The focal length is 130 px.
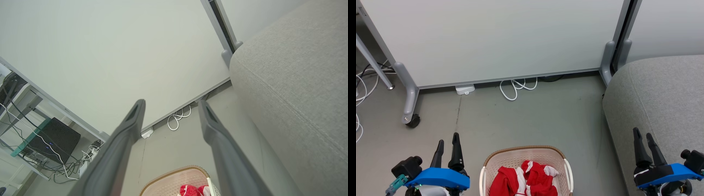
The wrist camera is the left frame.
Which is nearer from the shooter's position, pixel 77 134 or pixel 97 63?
pixel 97 63

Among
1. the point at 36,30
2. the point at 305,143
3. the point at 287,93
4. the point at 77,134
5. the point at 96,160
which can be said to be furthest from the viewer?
the point at 77,134

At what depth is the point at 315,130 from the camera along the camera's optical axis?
17.2 centimetres

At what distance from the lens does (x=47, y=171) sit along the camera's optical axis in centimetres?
165.9

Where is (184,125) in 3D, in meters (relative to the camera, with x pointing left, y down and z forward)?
(-0.074, 0.180, 0.842)

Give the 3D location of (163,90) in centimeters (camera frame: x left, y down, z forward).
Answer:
(5.4, -4.0, 80.2)

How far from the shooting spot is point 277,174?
415 mm

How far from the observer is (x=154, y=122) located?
3.042 ft

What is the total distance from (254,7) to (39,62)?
1.098m

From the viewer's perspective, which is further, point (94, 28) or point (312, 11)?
point (94, 28)

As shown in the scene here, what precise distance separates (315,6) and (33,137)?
94.64 inches

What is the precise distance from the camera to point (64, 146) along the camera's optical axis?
1768 millimetres

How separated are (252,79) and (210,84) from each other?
487 millimetres

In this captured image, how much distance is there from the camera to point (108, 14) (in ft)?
1.888

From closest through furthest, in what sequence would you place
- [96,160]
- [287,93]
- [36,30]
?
[96,160]
[287,93]
[36,30]

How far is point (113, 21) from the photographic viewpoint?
1.936 feet

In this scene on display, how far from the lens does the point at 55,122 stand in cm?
186.1

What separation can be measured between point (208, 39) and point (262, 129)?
1.629 ft

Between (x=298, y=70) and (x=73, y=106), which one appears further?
(x=73, y=106)

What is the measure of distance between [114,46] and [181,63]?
1.140 feet

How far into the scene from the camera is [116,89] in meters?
0.775

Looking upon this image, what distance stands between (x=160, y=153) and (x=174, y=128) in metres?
0.179

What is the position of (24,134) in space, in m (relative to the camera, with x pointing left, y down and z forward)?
(1.773, 0.442, 1.492)
